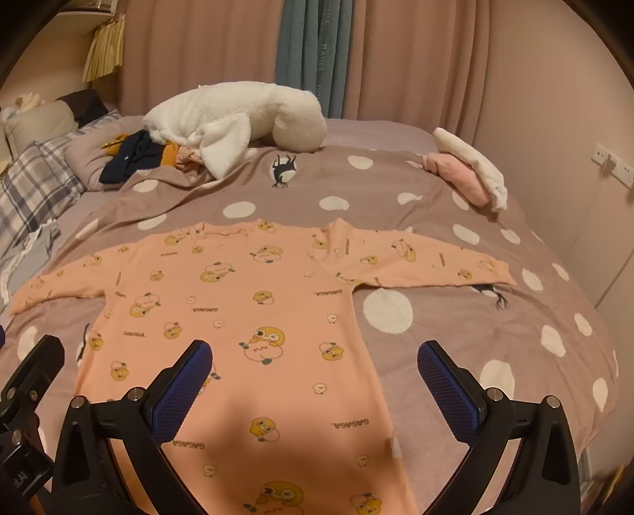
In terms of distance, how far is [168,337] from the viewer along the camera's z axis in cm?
22.9

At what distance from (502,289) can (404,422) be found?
0.981ft

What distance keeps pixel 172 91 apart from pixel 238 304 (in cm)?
141.3

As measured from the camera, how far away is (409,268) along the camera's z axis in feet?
1.165

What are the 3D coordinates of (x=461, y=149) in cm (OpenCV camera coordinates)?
(39.2, -33.0, 51.7)

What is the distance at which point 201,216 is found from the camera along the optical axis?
43.2 centimetres

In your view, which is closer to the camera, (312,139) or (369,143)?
(312,139)

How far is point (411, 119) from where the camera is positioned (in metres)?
1.120

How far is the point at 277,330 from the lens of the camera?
0.831ft

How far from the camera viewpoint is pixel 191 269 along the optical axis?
0.317 metres

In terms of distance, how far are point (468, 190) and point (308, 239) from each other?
481 millimetres

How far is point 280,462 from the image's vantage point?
15.3 cm

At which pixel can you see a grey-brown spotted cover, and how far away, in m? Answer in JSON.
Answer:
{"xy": [436, 190], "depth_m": 0.557}

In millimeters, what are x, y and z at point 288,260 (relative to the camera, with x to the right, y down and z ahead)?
(-40, -17, 349)

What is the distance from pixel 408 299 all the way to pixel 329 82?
3.943 feet

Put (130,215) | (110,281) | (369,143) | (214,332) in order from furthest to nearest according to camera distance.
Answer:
(369,143) > (130,215) > (110,281) > (214,332)

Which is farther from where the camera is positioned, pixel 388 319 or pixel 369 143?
pixel 369 143

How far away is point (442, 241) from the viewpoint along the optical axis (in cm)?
42.1
